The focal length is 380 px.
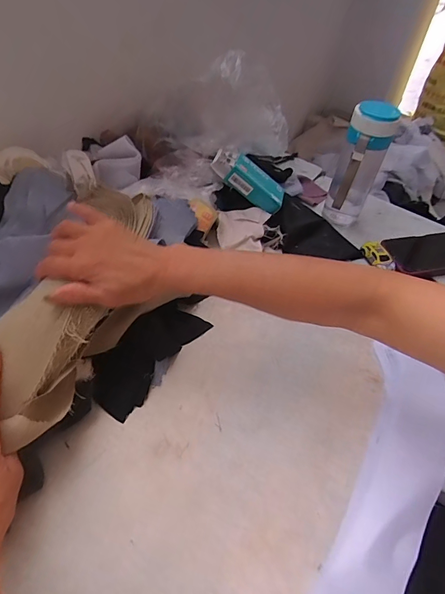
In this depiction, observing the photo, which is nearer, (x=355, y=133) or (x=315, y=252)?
(x=355, y=133)

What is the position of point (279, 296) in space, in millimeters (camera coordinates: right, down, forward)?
(56, -1, 372)

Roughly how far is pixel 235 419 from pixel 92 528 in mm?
166

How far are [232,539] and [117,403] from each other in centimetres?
17.2

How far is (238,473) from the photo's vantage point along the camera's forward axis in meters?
0.376

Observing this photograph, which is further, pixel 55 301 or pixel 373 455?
pixel 373 455

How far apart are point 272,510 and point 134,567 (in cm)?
12.9

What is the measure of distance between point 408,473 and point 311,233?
0.366 metres

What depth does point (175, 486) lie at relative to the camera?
363 mm

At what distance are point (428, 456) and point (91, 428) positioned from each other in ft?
1.116

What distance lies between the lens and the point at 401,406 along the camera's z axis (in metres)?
0.409

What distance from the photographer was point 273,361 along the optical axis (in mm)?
470

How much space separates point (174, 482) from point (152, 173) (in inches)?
18.55

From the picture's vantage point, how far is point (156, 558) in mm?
327

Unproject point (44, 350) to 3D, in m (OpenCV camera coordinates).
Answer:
(-0.161, 0.048, 0.342)

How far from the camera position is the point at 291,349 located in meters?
0.482

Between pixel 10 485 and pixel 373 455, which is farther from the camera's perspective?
pixel 373 455

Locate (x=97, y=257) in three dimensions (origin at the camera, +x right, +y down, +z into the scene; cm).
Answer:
(-12.0, -3.8, 36.6)

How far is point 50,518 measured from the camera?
0.339 metres

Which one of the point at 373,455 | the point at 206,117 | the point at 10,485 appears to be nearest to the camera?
the point at 10,485

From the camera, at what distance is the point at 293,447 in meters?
0.396

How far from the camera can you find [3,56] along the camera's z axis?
1.864 feet

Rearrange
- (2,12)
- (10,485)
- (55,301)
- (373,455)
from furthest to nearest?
(2,12) > (373,455) > (55,301) > (10,485)
